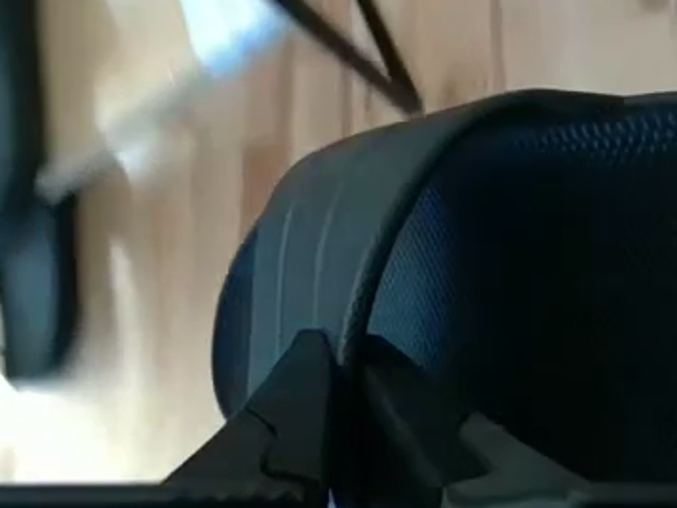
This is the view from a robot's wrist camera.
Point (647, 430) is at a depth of 5 inches.
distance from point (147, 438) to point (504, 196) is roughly 15 inches
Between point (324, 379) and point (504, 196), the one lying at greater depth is point (504, 196).
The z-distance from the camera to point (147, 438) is 17 inches.
